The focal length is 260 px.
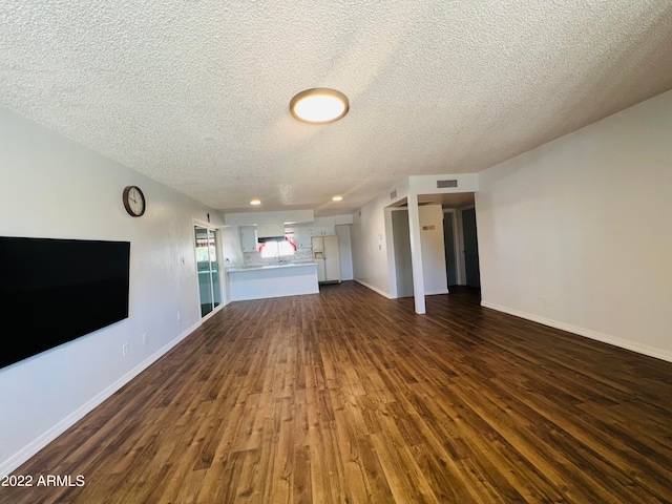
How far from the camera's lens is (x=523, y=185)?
3869 millimetres

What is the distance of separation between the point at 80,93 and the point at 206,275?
458cm

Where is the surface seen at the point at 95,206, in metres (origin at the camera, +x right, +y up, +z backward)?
(-2.37, 0.45, -2.57)

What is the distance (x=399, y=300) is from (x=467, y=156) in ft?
11.1

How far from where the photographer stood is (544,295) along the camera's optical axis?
12.1ft

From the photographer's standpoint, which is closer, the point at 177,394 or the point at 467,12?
the point at 467,12

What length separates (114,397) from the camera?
8.32ft

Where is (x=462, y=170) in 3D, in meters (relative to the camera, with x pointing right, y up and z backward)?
(2.19, 1.41, -4.52)

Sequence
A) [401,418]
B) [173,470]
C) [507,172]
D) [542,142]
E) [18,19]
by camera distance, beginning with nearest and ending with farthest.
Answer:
1. [18,19]
2. [173,470]
3. [401,418]
4. [542,142]
5. [507,172]

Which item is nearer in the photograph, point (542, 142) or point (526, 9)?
point (526, 9)

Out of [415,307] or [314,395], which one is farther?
[415,307]

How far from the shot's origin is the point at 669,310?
2.42 meters

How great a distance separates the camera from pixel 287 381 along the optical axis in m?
2.62

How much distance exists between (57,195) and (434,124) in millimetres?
3436

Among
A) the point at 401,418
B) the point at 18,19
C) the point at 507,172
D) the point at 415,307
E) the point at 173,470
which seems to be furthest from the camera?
the point at 415,307

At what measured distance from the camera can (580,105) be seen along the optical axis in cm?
244

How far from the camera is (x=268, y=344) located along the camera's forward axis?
3.76 meters

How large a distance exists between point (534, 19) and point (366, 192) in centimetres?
443

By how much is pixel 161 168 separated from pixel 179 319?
2325mm

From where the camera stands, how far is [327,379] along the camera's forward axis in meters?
2.59

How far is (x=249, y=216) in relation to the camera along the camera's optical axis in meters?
7.70

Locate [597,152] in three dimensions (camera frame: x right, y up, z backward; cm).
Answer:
(290, 110, -289)

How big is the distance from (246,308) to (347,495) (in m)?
5.59
